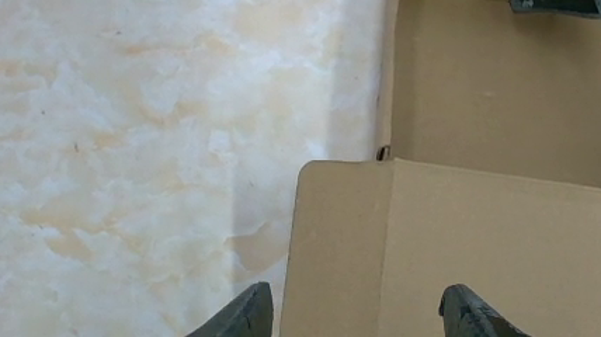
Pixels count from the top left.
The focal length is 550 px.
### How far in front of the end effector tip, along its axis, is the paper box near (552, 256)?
10.9 centimeters from the fingertips.

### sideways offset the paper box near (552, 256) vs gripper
Best guess: 10.7 centimeters right.

